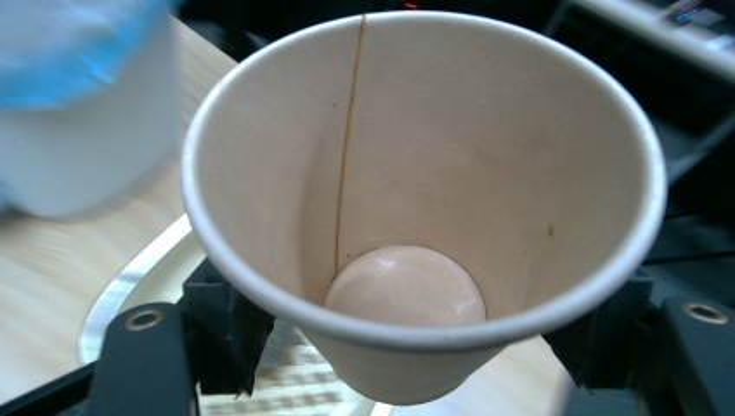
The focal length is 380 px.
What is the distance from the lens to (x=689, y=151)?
1.542 meters

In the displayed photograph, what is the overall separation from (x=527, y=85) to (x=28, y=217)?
0.402m

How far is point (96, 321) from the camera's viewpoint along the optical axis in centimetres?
16.3

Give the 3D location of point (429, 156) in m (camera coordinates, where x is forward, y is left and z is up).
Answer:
(0.115, -0.019, 0.015)

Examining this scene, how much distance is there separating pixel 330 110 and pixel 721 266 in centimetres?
218.0

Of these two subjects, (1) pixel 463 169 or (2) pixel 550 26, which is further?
(2) pixel 550 26

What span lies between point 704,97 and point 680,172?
320mm

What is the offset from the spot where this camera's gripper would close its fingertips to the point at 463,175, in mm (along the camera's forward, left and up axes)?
(2, -20, 16)

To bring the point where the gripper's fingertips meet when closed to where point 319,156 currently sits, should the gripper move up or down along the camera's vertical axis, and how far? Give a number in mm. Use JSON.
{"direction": "up", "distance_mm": 21}

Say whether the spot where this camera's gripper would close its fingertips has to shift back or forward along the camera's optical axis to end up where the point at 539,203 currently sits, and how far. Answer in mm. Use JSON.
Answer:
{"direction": "back", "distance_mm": 22}

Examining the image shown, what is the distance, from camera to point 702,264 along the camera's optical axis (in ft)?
5.247

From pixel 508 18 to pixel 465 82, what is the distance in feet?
6.224

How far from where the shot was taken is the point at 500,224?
0.363ft

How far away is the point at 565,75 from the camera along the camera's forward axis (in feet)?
0.248

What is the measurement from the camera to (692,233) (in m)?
1.696

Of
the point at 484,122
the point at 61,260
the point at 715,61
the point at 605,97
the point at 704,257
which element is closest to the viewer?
the point at 605,97

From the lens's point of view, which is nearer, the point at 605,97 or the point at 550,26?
the point at 605,97

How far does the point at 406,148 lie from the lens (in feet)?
0.371

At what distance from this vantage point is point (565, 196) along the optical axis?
82 millimetres

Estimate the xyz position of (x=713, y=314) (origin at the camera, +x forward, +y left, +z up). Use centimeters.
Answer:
(6.4, -5.9, -1.8)

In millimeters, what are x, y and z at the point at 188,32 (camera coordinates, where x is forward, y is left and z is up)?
(580, 277, 272)

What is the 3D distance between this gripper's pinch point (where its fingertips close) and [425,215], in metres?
0.030

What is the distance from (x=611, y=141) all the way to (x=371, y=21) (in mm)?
57

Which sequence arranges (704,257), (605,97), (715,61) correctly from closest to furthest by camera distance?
(605,97), (715,61), (704,257)

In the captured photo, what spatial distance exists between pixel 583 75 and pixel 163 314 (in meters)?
0.089

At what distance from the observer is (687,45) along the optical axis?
1.100 metres
